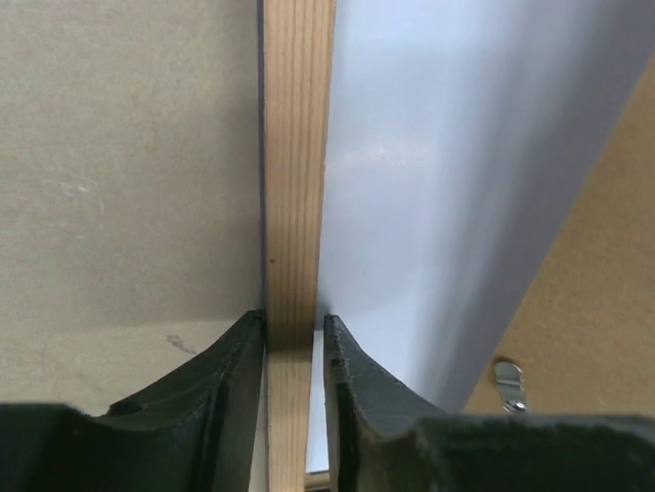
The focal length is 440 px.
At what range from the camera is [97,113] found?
10.8cm

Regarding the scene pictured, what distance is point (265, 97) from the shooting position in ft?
0.34

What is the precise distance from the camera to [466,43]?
0.389 ft

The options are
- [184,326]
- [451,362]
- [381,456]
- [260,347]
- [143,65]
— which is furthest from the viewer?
[451,362]

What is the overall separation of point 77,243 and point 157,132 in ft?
0.14

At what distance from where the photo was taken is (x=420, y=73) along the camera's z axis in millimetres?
121

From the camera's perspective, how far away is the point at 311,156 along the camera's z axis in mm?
113

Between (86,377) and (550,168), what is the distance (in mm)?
176

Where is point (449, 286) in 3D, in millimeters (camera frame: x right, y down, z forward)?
(45, 15, 164)

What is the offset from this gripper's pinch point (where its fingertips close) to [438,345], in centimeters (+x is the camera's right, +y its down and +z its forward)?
(5.6, 1.5, 3.0)

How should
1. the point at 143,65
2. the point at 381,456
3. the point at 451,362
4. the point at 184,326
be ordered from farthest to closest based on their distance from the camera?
the point at 451,362 → the point at 184,326 → the point at 143,65 → the point at 381,456

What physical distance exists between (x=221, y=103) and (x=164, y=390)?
72 millimetres

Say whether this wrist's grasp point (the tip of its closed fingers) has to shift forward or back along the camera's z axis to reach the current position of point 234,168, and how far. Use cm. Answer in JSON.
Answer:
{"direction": "back", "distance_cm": 2.4}

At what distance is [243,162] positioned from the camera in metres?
0.12

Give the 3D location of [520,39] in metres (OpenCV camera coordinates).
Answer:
(0.053, -0.057, 0.122)

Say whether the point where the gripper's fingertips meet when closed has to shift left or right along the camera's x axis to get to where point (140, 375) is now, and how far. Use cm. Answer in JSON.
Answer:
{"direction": "left", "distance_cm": 5.6}

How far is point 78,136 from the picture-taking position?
11.0cm

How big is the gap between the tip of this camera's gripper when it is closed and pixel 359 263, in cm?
3.0

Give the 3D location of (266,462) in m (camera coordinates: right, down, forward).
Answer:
(-0.027, 0.095, 0.191)

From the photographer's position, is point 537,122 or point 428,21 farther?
point 537,122

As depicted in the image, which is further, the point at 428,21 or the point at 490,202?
the point at 490,202

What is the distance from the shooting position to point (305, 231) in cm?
12.2

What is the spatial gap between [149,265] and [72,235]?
2.3 centimetres

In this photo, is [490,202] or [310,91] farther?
[490,202]

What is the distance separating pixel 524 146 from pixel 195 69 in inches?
4.04

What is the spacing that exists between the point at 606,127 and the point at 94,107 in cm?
15.6

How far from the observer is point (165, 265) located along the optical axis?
5.34 inches
